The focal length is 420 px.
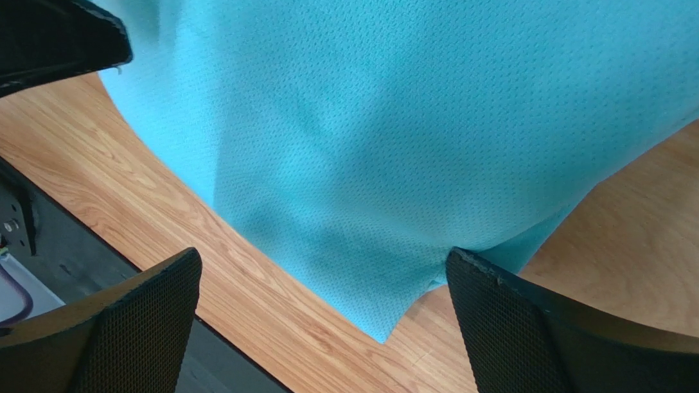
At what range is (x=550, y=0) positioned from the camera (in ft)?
0.31

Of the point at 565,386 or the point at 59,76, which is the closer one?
the point at 565,386

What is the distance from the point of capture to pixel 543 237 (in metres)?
0.13

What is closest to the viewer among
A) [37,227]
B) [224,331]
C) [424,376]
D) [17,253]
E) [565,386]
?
[565,386]

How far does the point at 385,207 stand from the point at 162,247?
174mm

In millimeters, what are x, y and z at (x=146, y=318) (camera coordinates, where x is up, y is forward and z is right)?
(-31, 101, -51)

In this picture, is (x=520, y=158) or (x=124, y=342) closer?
(x=124, y=342)

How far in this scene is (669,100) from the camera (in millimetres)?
95

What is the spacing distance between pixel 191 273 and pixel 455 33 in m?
0.11

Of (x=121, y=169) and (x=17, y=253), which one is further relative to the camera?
(x=17, y=253)

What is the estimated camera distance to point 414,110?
11.5 centimetres

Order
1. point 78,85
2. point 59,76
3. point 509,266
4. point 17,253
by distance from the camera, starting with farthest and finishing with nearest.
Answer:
point 17,253, point 78,85, point 509,266, point 59,76

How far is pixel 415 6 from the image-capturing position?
0.335 feet

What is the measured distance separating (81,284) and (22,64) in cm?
28.4

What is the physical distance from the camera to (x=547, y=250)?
0.446 ft

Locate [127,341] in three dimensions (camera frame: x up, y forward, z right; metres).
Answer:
(-0.033, 0.091, -0.051)

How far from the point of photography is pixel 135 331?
96mm

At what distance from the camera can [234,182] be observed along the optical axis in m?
0.15

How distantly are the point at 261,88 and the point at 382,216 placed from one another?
0.06m

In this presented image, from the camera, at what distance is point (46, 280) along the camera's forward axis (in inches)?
14.42

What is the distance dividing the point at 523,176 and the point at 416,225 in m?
0.04

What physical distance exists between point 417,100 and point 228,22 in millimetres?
60

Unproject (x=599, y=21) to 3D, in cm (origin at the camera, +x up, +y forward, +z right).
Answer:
(3.8, 9.2, 5.4)
